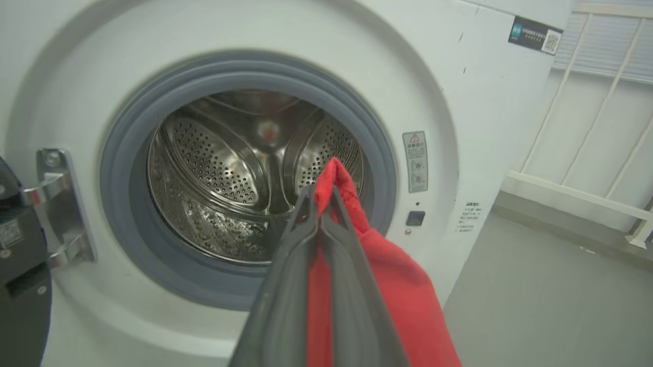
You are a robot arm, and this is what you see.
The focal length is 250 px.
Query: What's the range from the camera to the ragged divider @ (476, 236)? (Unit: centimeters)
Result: I don't see the ragged divider anywhere in the frame.
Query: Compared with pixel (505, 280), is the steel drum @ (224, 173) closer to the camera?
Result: Yes.
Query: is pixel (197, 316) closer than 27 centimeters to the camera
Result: No.
